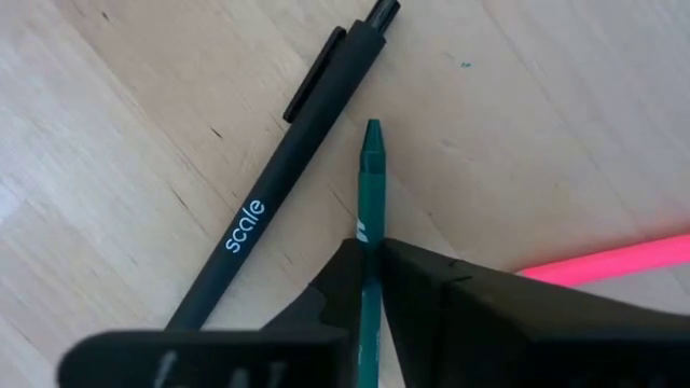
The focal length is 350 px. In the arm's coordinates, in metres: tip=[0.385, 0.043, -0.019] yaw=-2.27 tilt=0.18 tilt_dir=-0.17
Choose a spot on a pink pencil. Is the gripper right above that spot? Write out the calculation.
Pink pencil: pixel (604, 262)
Where the gripper would land: (376, 254)
Gap right in the picture ≈ 0.069 m
Gap up in the picture ≈ -0.001 m
Picture right, in the arm's axes = (cos(yaw), sin(yaw)) = (cos(-2.27), sin(-2.27)) = (-0.644, -0.765)
Picture up, in the arm's axes = (-sin(yaw), cos(yaw)) = (0.765, -0.644)
Move = gap right · picture right + gap up · picture up = 0.069 · (-0.644, -0.765) + (-0.001) · (0.765, -0.644) = (-0.045, -0.052) m
New position = tip + move = (0.385, 0.043) + (-0.045, -0.052) = (0.340, -0.009) m
Distance to move = √((-0.045)² + (-0.052)²) = 0.069 m
Lined up (within 0.02 m)? 0.069 ≥ 0.02, so no
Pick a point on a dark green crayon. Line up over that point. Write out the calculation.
Dark green crayon: pixel (371, 162)
Where the gripper would land: (376, 254)
Gap right in the picture ≈ -0.002 m
Gap up in the picture ≈ 0.029 m
Picture right, in the arm's axes = (cos(yaw), sin(yaw)) = (cos(-2.27), sin(-2.27)) = (-0.644, -0.765)
Picture up, in the arm's axes = (-sin(yaw), cos(yaw)) = (0.765, -0.644)
Move = gap right · picture right + gap up · picture up = -0.002 · (-0.644, -0.765) + 0.029 · (0.765, -0.644) = (0.023, -0.017) m
New position = tip + move = (0.385, 0.043) + (0.023, -0.017) = (0.408, 0.026) m
Distance to move = √(0.023² + (-0.017)²) = 0.029 m
Lined up before the move (within 0.02 m)? 0.029 ≥ 0.02, so no
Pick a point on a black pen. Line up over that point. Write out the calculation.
Black pen: pixel (279, 184)
Where the gripper would land: (376, 254)
Gap right in the picture ≈ -0.028 m
Gap up in the picture ≈ 0.022 m
Picture right, in the arm's axes = (cos(yaw), sin(yaw)) = (cos(-2.27), sin(-2.27)) = (-0.644, -0.765)
Picture up, in the arm's axes = (-sin(yaw), cos(yaw)) = (0.765, -0.644)
Move = gap right · picture right + gap up · picture up = -0.028 · (-0.644, -0.765) + 0.022 · (0.765, -0.644) = (0.035, 0.007) m
New position = tip + move = (0.385, 0.043) + (0.035, 0.007) = (0.420, 0.050) m
Distance to move = √(0.035² + 0.007²) = 0.036 m
Lined up before the move (within 0.02 m)? 0.036 ≥ 0.02, so no
